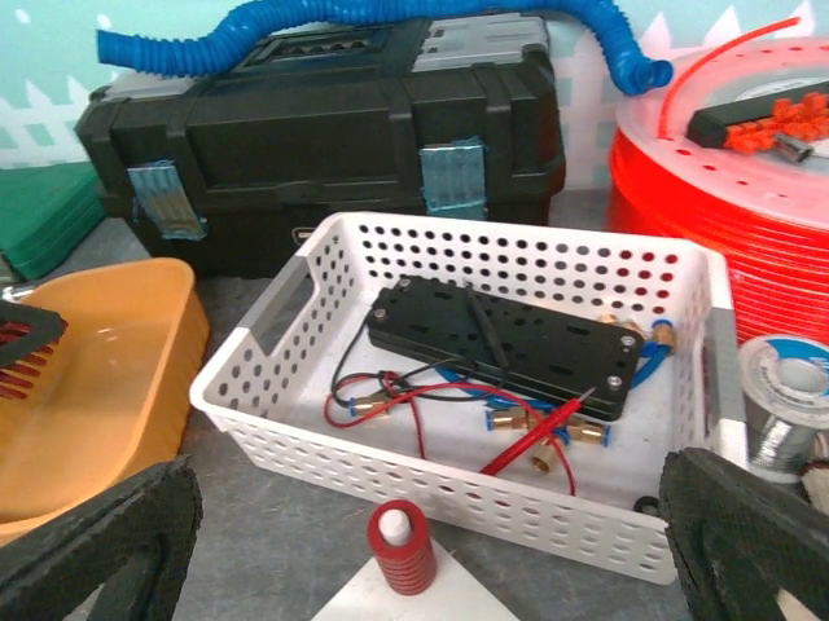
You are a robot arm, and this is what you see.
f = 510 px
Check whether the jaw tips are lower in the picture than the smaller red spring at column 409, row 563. No.
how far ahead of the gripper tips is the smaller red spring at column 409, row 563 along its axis 8.6 centimetres along the approach axis.
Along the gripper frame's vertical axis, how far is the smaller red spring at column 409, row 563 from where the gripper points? It's 14.2 centimetres down in the gripper's frame.
